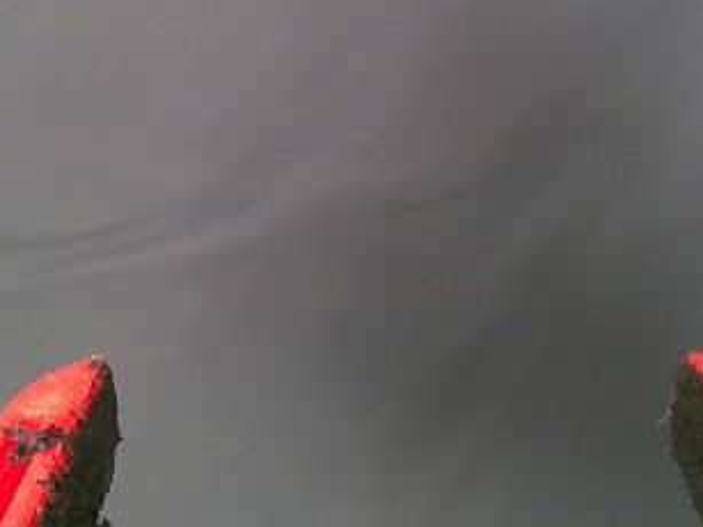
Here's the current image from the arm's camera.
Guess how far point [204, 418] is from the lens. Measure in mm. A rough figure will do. ~230 millimetres.
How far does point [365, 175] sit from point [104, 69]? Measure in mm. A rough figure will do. ~63 millimetres.
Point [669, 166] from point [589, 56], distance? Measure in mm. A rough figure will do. ~33 millimetres.
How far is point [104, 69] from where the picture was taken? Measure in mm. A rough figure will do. ~190 millimetres.
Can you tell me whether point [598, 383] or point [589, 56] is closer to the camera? Point [589, 56].
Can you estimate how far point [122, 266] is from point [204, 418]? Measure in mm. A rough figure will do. ~46 millimetres.
